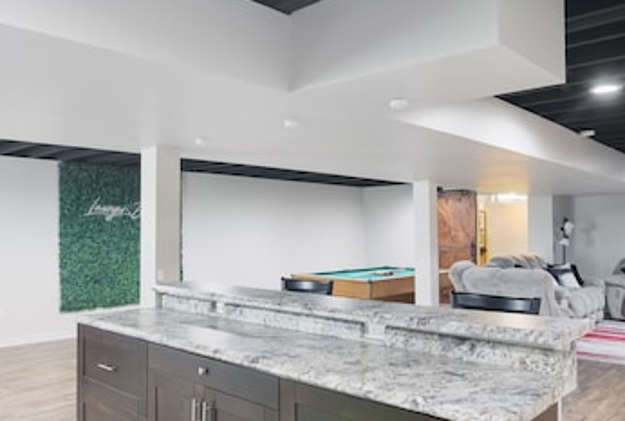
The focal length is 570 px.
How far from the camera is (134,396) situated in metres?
2.93

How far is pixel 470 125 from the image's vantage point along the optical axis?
431cm

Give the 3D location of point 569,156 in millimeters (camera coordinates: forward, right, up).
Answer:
(6123, 2602, 562)

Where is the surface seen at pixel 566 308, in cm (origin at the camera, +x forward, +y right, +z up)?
(818, 341, -132)

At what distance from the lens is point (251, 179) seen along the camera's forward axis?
992cm

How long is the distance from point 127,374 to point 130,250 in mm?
5301

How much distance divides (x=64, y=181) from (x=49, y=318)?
184 centimetres

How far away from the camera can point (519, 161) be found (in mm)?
5723

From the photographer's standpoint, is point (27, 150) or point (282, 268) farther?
point (282, 268)

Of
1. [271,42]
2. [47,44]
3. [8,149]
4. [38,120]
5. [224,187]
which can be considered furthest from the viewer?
[224,187]

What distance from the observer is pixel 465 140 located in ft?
14.4

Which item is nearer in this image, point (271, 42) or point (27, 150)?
point (271, 42)

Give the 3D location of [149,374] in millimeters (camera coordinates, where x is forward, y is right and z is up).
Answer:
(2839, -843, -840)

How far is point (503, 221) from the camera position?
13540mm

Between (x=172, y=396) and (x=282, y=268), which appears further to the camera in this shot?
(x=282, y=268)

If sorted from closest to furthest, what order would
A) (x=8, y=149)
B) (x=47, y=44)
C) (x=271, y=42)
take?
(x=47, y=44) → (x=271, y=42) → (x=8, y=149)

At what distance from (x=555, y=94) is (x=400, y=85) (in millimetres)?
2497

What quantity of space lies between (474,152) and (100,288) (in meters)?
5.33

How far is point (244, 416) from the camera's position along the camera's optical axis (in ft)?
7.64

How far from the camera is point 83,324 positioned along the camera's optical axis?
3362mm

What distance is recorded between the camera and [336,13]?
254 centimetres

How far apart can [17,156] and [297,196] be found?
522cm

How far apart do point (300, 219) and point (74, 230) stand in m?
4.53
